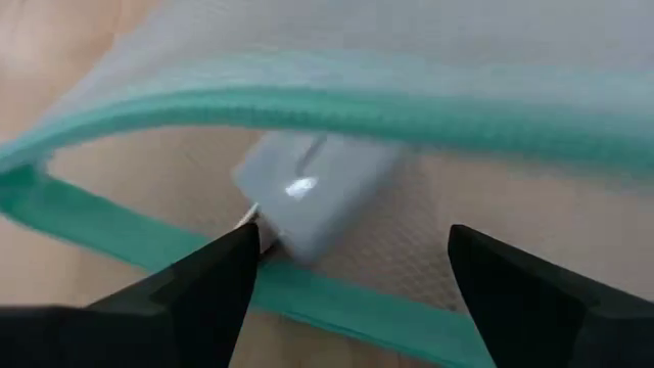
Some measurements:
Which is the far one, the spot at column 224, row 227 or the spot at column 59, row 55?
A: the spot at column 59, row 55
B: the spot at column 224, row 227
A
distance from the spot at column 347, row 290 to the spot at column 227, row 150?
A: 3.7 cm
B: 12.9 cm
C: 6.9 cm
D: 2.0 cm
C
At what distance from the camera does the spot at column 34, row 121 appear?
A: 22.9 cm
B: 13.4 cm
B
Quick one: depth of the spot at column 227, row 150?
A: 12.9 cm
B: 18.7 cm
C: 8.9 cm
A
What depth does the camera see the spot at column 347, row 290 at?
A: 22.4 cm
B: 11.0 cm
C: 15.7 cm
B
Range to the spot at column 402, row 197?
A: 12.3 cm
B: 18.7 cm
A
